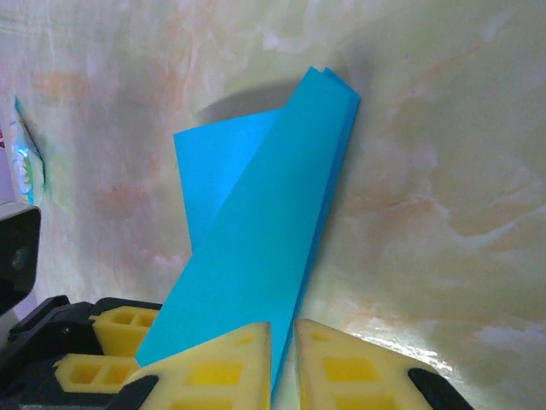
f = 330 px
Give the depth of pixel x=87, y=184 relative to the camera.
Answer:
28.1 centimeters
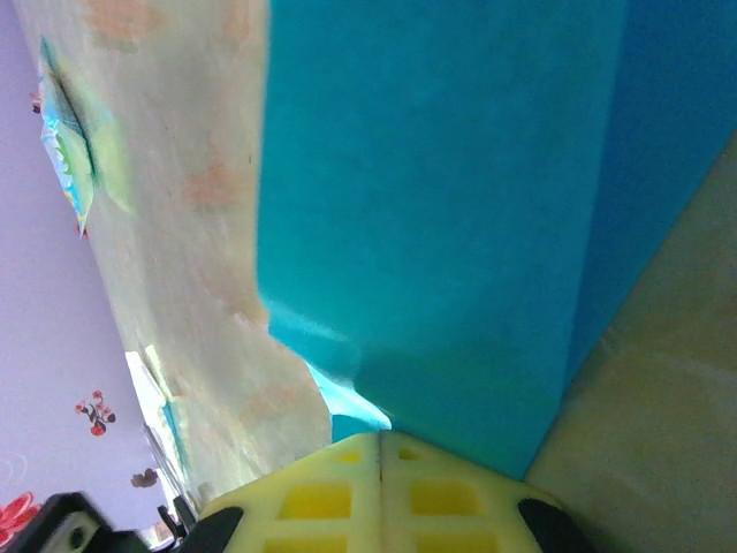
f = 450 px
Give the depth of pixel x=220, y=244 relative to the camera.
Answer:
15.4 centimeters
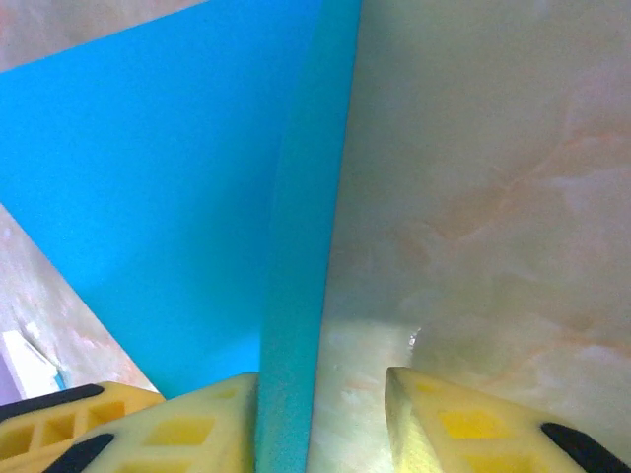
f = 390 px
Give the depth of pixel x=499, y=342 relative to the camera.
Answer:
8.1 centimeters
